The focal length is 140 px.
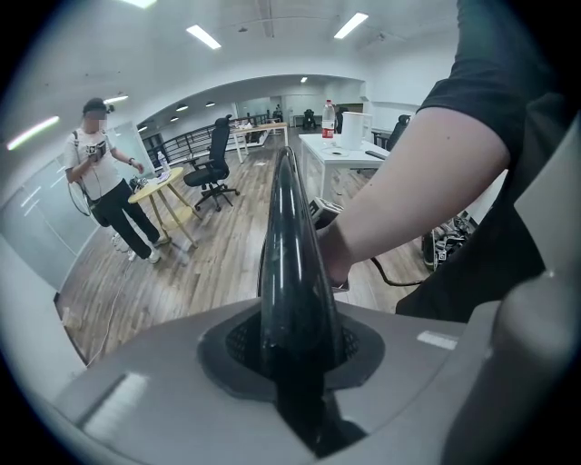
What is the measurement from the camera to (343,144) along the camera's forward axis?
0.799 m

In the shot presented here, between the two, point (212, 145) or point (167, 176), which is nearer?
point (167, 176)

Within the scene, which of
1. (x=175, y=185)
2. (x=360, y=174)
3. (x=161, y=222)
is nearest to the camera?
(x=161, y=222)

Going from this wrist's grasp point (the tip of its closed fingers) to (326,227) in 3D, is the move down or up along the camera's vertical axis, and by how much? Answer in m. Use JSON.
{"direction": "up", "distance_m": 0.057}

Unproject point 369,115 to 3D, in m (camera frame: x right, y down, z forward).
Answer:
(0.505, -0.710, 0.631)

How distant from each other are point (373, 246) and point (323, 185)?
0.756 m

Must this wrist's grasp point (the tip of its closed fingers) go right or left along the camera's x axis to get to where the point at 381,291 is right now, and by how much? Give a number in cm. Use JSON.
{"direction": "right", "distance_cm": 69.8}

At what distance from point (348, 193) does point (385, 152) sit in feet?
3.258

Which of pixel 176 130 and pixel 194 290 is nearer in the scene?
pixel 194 290

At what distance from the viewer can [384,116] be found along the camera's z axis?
2619mm

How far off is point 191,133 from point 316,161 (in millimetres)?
4495

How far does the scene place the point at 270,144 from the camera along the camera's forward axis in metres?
4.099

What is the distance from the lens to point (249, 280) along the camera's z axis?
1.026 metres

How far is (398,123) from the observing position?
4.973ft

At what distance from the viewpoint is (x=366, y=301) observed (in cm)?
83.8

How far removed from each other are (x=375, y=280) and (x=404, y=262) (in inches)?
14.76

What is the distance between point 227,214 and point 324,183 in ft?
4.225

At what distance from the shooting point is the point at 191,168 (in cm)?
330.8

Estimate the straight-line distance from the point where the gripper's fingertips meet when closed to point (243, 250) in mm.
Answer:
1209

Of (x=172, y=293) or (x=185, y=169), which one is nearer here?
(x=172, y=293)

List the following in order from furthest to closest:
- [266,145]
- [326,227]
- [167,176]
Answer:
[266,145] > [167,176] > [326,227]

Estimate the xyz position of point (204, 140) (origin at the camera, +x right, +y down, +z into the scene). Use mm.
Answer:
(-2967, -3167, 3892)

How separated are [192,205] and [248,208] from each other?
3.413 feet

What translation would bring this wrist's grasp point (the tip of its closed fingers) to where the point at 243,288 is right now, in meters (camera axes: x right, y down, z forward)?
(-0.353, 0.399, 0.869)

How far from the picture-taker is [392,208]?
11.9 cm

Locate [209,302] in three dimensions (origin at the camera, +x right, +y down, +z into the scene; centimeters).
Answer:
(-60.9, 56.2, 89.2)

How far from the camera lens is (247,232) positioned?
1392mm
